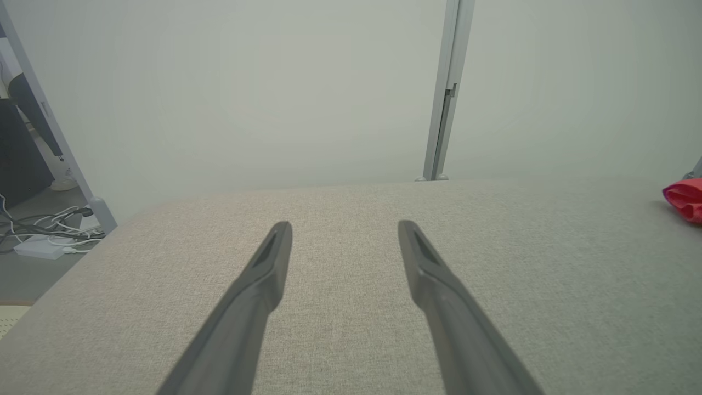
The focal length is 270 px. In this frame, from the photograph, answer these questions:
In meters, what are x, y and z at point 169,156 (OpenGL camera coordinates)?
(-0.494, 0.143, -0.712)

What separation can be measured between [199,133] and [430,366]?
744 mm

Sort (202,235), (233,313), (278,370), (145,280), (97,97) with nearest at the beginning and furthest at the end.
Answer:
(233,313) < (278,370) < (145,280) < (202,235) < (97,97)

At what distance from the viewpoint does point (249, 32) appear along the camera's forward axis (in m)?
0.60

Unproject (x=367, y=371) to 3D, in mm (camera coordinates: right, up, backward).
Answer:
(12, -128, -207)

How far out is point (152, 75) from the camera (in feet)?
2.02

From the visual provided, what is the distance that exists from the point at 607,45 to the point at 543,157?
333 millimetres

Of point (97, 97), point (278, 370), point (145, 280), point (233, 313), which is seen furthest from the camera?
point (97, 97)

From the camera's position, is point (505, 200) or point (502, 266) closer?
point (502, 266)

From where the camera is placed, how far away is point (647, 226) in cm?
37.2

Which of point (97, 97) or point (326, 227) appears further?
point (97, 97)

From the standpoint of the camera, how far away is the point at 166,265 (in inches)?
12.35

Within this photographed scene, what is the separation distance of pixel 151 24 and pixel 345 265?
696mm

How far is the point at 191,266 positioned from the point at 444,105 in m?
0.72

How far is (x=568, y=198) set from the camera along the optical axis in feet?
1.45

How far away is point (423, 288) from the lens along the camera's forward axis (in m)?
0.08

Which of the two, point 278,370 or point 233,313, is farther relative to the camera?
point 278,370

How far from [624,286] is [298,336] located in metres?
0.34

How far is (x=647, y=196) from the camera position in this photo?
18.52 inches

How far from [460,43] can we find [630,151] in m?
0.72

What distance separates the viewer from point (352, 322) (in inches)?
9.52

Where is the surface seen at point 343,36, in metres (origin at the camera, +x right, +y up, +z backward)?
(-0.020, 0.411, -0.627)

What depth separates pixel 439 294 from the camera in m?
0.07
